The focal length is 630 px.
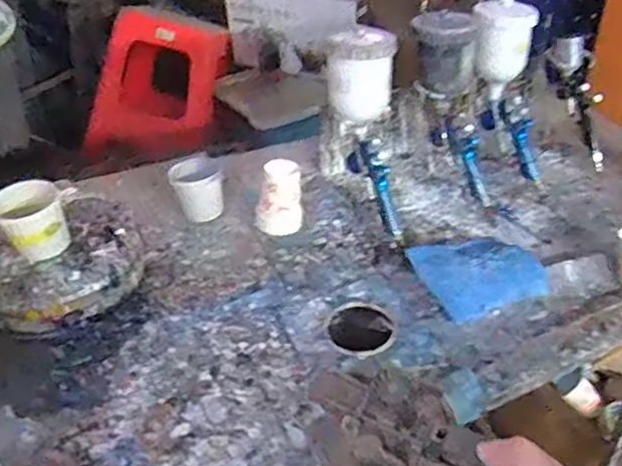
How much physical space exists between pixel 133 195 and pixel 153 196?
0.095ft

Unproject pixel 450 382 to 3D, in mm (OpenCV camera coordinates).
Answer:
(166, 177, 736)

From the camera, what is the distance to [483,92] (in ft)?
3.364

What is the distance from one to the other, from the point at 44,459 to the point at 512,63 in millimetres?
810

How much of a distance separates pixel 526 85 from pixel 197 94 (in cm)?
94.0

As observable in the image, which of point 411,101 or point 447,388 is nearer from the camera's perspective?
point 447,388

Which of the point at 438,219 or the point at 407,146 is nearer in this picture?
the point at 438,219

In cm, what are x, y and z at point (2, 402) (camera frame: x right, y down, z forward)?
(-33.3, 18.7, 77.9)

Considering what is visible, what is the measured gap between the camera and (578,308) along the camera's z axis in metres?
0.822

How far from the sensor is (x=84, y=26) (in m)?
2.039

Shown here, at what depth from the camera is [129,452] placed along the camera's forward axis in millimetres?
726

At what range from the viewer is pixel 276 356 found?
2.647 ft

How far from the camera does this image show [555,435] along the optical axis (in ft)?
3.776

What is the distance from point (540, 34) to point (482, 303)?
0.545 meters

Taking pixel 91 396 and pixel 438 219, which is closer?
pixel 91 396

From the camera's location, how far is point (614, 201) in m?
0.994

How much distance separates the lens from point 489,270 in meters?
0.826

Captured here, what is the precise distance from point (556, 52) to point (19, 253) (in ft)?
2.789

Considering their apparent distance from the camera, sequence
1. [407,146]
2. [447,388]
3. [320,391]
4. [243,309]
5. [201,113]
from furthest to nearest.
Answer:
1. [201,113]
2. [407,146]
3. [243,309]
4. [447,388]
5. [320,391]

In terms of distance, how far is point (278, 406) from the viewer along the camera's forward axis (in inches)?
29.70

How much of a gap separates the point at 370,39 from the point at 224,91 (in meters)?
0.957

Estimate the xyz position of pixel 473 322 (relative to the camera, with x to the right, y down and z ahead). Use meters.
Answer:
(0.211, 0.115, 0.795)

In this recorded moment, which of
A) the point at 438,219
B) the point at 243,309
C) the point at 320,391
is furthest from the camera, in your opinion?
the point at 438,219
